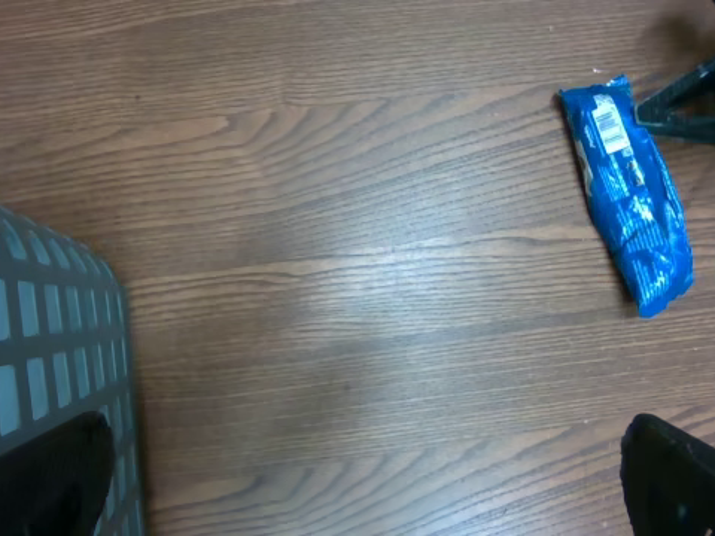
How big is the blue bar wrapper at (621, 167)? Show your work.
Real size ≈ 18.3 cm
Opposite edges: (594, 85), (666, 302)
Size in pixels = √((666 − 594)² + (302 − 85)²) = 229 px
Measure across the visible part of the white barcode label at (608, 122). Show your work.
Real size ≈ 4.5 cm
Opposite edges: (599, 96), (618, 149)
Size in pixels = √((618 − 599)² + (149 − 96)²) = 56 px
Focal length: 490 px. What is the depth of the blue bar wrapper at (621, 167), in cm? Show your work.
Distance = focal length × real size ÷ size in pixels = 490 × 18.3 ÷ 229 = 39.2 cm
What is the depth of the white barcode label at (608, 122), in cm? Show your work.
Distance = focal length × real size ÷ size in pixels = 490 × 4.5 ÷ 56 = 39.4 cm
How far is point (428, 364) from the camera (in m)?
0.389
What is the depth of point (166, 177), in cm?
38.6
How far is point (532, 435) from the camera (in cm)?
39.0
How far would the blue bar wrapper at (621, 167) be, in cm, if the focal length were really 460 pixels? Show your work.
Distance = focal length × real size ÷ size in pixels = 460 × 18.3 ÷ 229 = 36.8 cm
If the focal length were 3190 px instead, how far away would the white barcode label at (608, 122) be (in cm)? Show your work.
Distance = focal length × real size ÷ size in pixels = 3190 × 4.5 ÷ 56 = 256.3 cm
